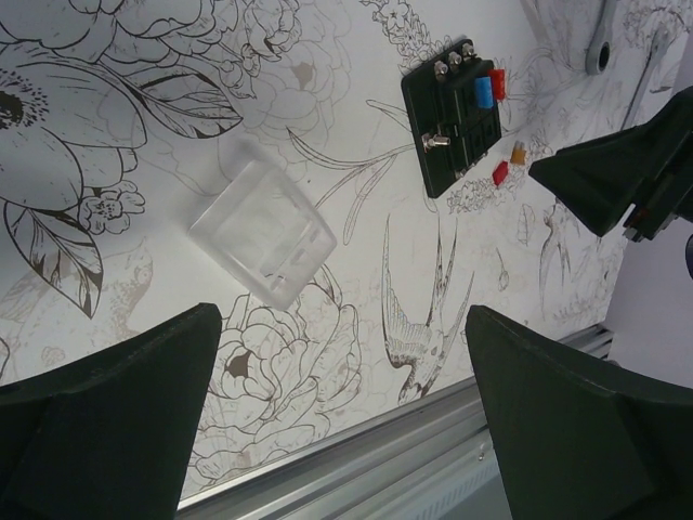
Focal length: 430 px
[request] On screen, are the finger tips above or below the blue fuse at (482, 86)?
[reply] below
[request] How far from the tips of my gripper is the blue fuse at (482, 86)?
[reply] 0.194 metres
